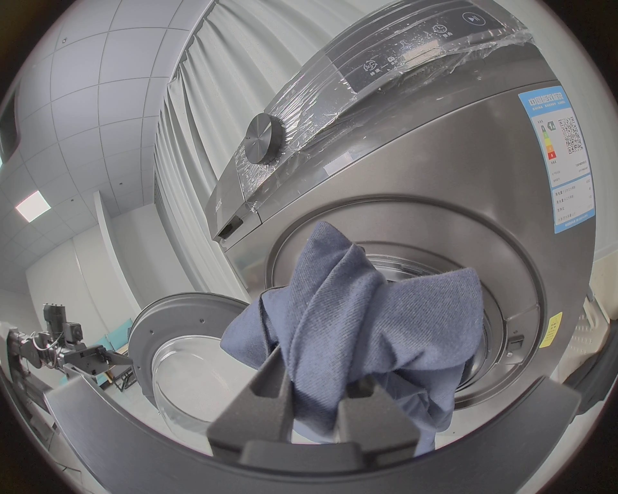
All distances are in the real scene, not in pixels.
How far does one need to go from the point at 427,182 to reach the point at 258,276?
310 millimetres

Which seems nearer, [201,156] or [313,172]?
[313,172]

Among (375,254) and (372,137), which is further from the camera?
(375,254)

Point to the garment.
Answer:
(367, 315)

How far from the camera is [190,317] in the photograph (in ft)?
0.882

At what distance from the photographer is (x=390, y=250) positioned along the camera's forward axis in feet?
0.519

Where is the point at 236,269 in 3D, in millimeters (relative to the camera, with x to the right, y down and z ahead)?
(-174, 57, 379)

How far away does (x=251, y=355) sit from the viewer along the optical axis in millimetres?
91

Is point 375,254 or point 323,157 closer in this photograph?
point 323,157

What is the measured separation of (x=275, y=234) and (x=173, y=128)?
5.808 ft

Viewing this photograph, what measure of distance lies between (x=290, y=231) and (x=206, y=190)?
1.313m

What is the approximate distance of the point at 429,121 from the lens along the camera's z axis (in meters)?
0.085

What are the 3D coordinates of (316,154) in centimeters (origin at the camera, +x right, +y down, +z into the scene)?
(0.7, -8.7, 14.6)

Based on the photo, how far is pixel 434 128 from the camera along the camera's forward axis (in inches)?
3.38

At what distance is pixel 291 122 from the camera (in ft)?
0.471

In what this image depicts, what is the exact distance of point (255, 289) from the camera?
362 mm

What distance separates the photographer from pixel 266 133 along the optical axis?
151 mm

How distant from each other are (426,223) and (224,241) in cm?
36.9
